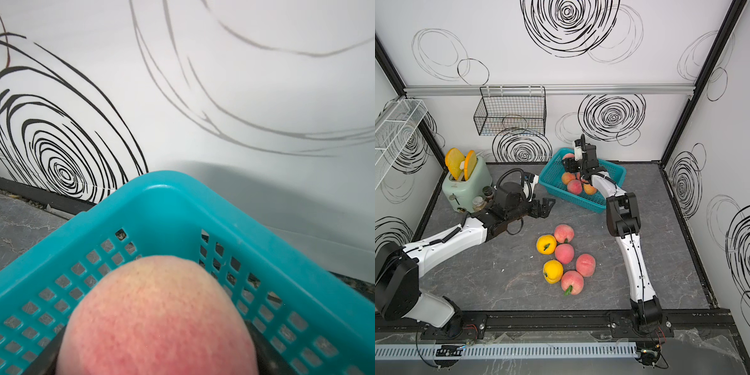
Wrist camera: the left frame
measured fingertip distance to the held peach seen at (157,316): 4 centimeters
